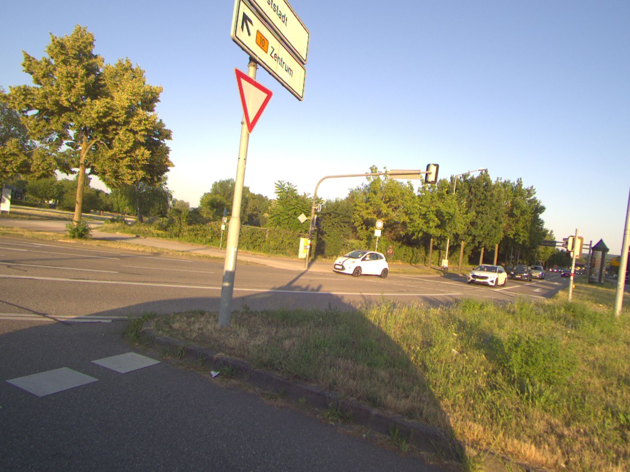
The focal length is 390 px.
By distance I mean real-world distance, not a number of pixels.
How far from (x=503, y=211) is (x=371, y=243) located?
978 inches

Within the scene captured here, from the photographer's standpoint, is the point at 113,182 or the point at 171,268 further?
the point at 113,182

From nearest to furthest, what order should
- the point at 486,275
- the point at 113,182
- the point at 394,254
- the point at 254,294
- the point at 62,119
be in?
the point at 254,294 < the point at 62,119 < the point at 113,182 < the point at 486,275 < the point at 394,254

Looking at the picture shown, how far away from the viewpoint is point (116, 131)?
2017 cm

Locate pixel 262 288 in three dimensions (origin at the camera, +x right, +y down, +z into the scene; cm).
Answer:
(-156, 153, 1168)

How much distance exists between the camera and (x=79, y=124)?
19.3 m

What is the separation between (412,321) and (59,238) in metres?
19.7

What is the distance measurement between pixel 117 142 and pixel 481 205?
37.0 m

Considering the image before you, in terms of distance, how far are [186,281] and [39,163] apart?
14402 millimetres

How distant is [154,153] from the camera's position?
75.1 ft

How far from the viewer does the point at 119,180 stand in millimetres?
20668

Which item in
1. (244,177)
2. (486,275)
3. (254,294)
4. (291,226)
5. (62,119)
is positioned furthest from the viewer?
(291,226)

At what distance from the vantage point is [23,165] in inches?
804

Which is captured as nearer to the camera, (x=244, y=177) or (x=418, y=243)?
(x=244, y=177)

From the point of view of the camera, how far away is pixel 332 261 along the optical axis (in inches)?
1207

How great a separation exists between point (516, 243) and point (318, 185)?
53.1m

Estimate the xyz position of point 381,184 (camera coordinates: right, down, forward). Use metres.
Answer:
(5.89, -4.36, 34.18)

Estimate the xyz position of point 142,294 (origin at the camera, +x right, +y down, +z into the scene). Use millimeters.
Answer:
(-3595, 1173, 8291)

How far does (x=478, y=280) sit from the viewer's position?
25.2 m

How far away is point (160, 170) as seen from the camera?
23.4 m

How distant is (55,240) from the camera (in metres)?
19.0

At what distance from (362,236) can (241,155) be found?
30.3 m

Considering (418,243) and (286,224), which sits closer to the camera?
(286,224)
